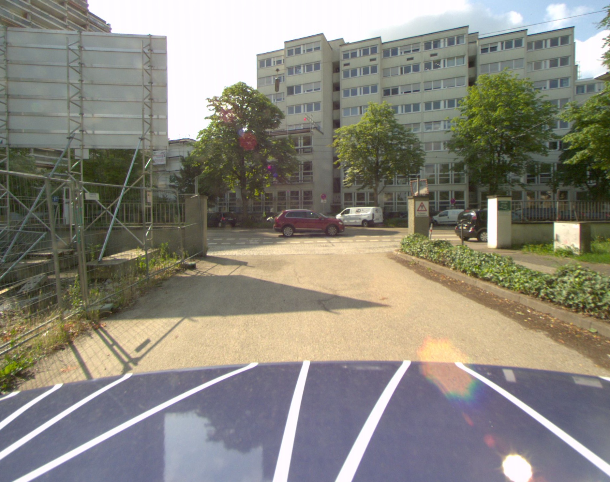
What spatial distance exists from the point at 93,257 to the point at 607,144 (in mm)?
21849

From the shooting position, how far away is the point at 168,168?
4291 centimetres

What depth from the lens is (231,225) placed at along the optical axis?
28.5 m

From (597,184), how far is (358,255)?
3700 cm

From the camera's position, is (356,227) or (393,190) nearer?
(356,227)

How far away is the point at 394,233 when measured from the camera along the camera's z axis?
75.5ft

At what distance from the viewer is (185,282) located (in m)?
6.93

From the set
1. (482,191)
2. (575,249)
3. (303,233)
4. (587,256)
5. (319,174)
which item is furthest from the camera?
(482,191)

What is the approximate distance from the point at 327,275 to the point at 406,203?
3569 cm

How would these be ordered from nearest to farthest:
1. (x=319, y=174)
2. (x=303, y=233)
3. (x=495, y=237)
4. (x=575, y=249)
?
(x=575, y=249), (x=495, y=237), (x=303, y=233), (x=319, y=174)

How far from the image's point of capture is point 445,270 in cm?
656

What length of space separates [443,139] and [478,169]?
672 centimetres

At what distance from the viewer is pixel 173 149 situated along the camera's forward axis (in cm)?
4213

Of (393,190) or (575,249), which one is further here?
(393,190)

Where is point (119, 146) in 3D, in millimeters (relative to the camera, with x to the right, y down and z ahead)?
(-5546, -2819, 8708)

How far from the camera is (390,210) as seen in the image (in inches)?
1630

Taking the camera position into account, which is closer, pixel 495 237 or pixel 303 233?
pixel 495 237

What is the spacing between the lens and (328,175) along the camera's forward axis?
133ft

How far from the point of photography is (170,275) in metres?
7.30

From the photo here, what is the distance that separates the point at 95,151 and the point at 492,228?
607 inches

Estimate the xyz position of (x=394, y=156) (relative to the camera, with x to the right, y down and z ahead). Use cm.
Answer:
(848, -798, 2716)

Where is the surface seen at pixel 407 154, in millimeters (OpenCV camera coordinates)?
(9582, -8093, 26976)

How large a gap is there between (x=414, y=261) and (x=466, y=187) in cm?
3509
